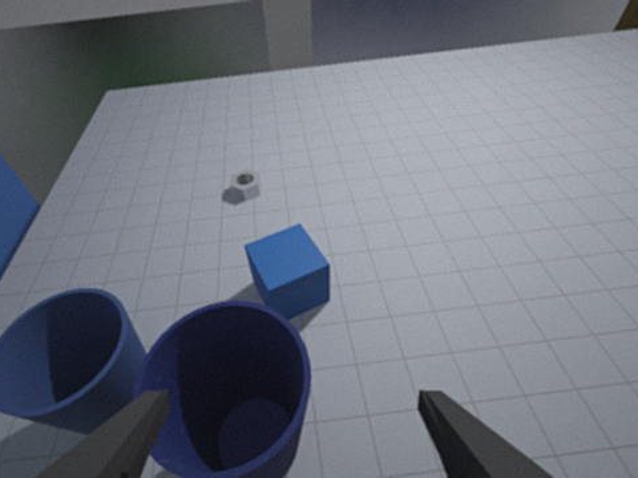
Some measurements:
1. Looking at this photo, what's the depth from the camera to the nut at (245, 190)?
The depth is 15.3 in.
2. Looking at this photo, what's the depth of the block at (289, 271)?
The depth is 10.5 in.
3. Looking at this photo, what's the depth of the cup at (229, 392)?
The depth is 9.2 in.
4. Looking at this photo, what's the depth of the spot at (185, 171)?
The depth is 17.3 in.
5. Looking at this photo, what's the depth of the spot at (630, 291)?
The depth is 12.4 in.
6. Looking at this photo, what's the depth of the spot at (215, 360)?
The depth is 8.2 in.
